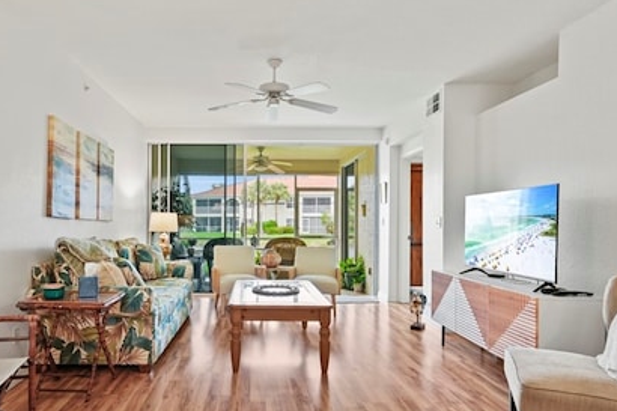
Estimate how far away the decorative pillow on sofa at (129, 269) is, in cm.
415.2
